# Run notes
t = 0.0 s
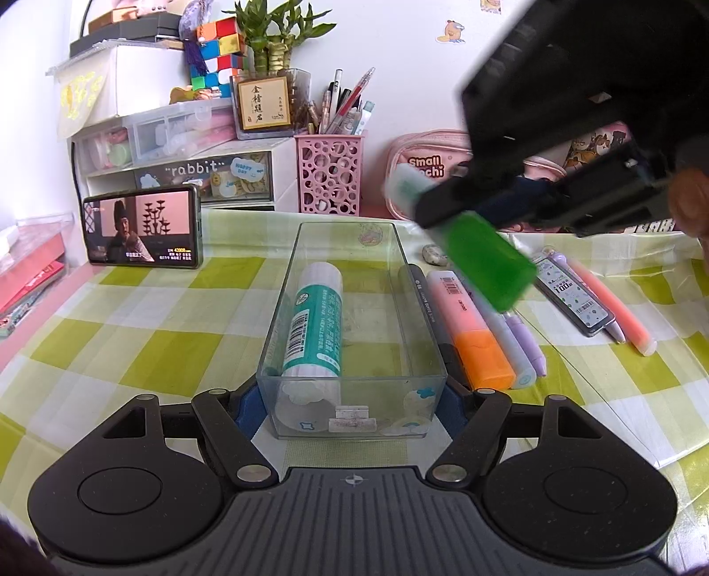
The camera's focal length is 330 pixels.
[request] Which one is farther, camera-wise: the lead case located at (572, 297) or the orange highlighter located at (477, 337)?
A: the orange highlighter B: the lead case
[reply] B: the lead case
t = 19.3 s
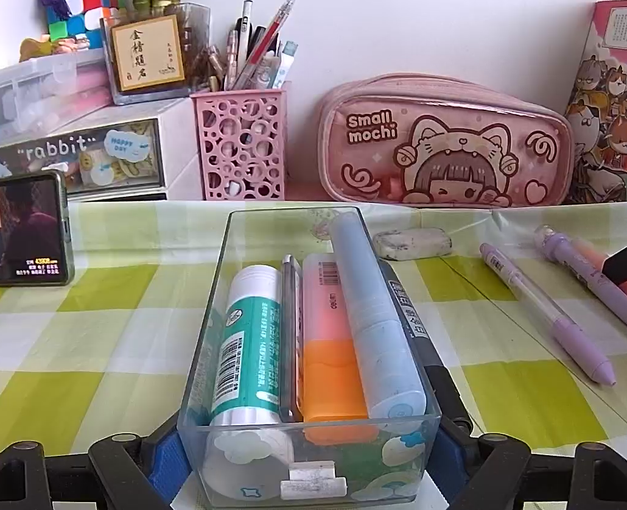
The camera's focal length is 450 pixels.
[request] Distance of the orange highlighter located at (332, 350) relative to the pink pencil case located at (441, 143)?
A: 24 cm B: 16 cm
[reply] A: 24 cm
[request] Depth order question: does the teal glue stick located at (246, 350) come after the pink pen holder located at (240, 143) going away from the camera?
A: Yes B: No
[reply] B: No
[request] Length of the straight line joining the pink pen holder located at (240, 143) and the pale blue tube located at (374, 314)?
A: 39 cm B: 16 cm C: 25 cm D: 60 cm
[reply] C: 25 cm
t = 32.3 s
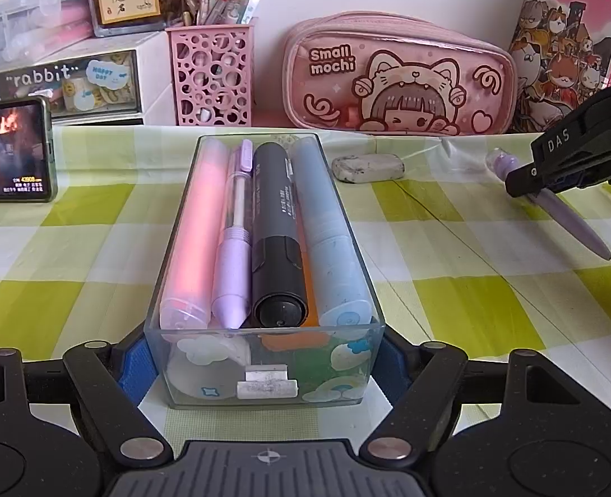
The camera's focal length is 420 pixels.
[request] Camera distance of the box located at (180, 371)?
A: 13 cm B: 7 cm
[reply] A: 13 cm
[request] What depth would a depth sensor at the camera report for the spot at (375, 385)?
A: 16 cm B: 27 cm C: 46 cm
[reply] A: 16 cm
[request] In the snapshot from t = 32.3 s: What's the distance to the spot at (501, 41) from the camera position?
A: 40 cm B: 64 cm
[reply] A: 40 cm
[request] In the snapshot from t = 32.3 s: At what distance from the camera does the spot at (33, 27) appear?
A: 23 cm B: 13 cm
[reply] A: 23 cm
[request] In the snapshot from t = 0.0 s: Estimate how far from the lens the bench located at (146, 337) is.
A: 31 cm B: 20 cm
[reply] B: 20 cm
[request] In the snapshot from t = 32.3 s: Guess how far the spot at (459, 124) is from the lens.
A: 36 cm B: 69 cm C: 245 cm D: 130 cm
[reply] A: 36 cm
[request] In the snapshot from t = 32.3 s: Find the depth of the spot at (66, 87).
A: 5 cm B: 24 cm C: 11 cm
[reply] B: 24 cm
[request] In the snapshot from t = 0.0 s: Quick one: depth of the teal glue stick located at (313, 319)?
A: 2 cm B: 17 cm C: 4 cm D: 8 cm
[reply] B: 17 cm
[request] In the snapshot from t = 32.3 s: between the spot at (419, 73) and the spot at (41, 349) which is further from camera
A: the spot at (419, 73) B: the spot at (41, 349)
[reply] A: the spot at (419, 73)
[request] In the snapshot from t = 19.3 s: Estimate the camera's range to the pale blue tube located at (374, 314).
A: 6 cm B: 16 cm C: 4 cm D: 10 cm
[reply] B: 16 cm
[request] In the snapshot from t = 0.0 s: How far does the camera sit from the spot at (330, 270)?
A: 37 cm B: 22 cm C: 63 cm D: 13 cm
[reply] B: 22 cm
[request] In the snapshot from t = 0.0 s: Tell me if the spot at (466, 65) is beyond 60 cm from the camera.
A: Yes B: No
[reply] B: No
